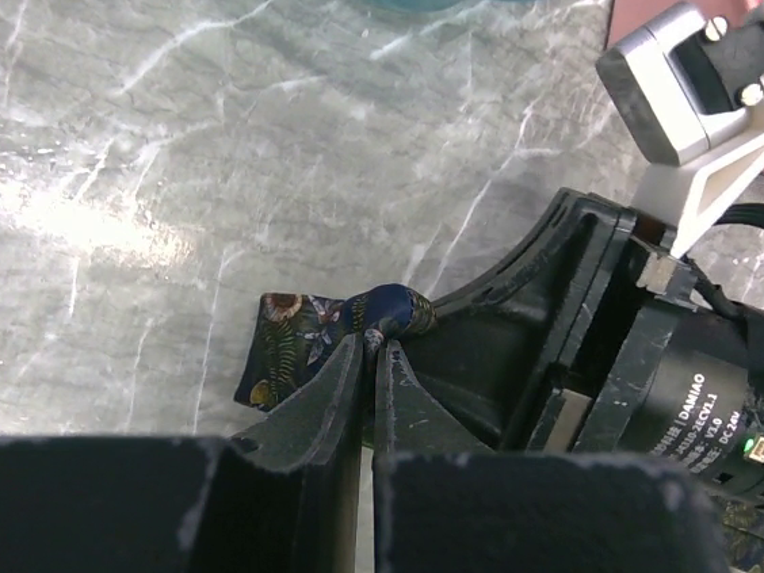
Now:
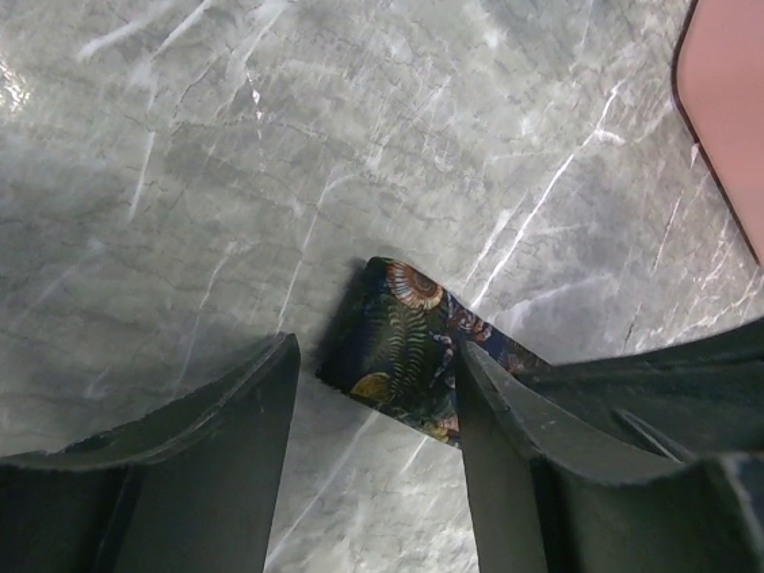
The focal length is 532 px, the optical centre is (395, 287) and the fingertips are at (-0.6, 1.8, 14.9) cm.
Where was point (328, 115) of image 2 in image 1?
[211, 213]
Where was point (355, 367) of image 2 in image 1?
[249, 384]
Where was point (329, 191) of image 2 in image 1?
[226, 266]
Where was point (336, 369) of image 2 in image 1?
[241, 391]
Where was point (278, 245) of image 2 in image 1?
[190, 314]
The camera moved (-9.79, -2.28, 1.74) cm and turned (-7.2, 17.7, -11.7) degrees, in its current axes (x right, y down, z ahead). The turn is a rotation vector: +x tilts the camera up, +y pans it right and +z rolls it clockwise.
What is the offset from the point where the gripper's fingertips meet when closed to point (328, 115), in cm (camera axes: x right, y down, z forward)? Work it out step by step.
Match in image 1: (211, 213)
Lens distortion: small
With the camera's turn undone = (211, 213) rotated by (7.2, -17.7, 11.7) degrees = (20, 60)
Shift in x = 20 - 328 = -308 px
Pixels from centre = 20 - 395 = -375 px
Depth = (focal length * move right - pixels from centre * move ahead) / shift = (532 * (-9.79) - (-375) * 1.74) / (-308) = (-5208.28 - (-652.5)) / (-308) = -4555.78 / (-308) = 14.8 cm
Right of the camera = (x - centre x) * depth / focal length = (328 - 395) * 14.8 / 532 = -1.9 cm
Down from the camera = (y - centre y) * depth / focal length = (115 - 287) * 14.8 / 532 = -4.8 cm
From the fingertips = (right, down, depth) - fingertips = (-1.9, -4.8, 14.8) - (-0.6, 1.8, 14.9) = (-1.3, -6.6, -0.1) cm
Between the fingers? no
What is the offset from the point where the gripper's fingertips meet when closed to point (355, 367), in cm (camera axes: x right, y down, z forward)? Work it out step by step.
Match in image 1: (249, 384)
Lens distortion: small
With the camera's turn undone = (249, 384) rotated by (7.2, -17.7, 11.7) degrees = (40, 271)
Shift in x = 40 - 355 = -315 px
Pixels from centre = 40 - 395 = -355 px
Depth = (focal length * move right - pixels from centre * move ahead) / shift = (532 * (-9.79) - (-355) * 1.74) / (-315) = (-5208.28 - (-617.7)) / (-315) = -4590.58 / (-315) = 14.6 cm
Right of the camera = (x - centre x) * depth / focal length = (355 - 395) * 14.6 / 532 = -1.1 cm
Down from the camera = (y - centre y) * depth / focal length = (367 - 287) * 14.6 / 532 = 2.2 cm
From the fingertips = (right, down, depth) - fingertips = (-1.1, 2.2, 14.6) - (-0.6, 1.8, 14.9) = (-0.5, 0.4, -0.3) cm
Between the fingers? yes
